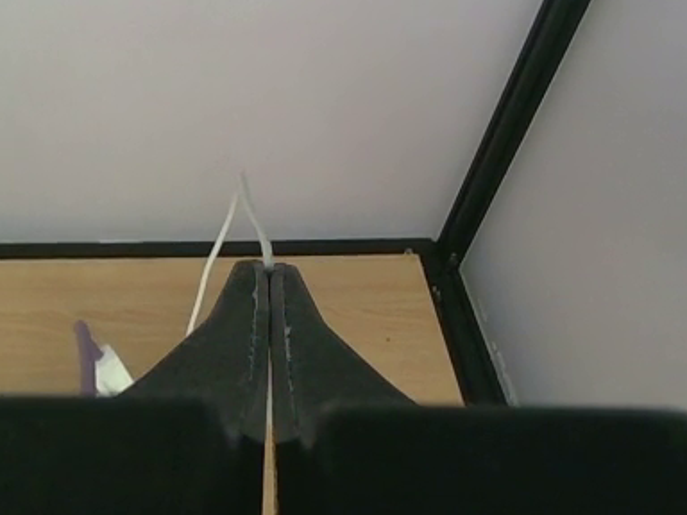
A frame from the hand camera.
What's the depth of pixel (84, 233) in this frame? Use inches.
31.6 in
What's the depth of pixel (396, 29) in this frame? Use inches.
25.8 in
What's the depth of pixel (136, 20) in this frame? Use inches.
23.4 in
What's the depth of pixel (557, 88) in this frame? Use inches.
27.3 in
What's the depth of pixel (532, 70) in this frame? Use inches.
27.3 in
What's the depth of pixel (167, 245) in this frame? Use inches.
32.4 in
